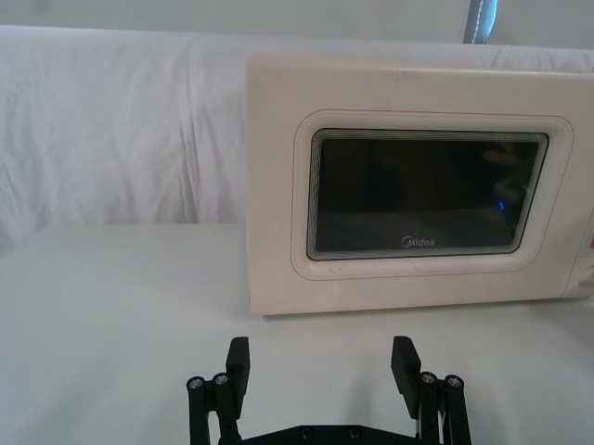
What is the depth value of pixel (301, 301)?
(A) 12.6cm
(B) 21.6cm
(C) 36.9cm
C
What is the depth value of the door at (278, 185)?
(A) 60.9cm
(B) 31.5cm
B
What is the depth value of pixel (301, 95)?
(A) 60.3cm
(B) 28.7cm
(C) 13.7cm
B
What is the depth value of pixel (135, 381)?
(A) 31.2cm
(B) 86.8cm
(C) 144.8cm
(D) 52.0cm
A
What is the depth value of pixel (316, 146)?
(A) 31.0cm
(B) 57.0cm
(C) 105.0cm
A
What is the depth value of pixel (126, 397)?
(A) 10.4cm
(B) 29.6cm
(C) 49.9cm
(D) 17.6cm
B
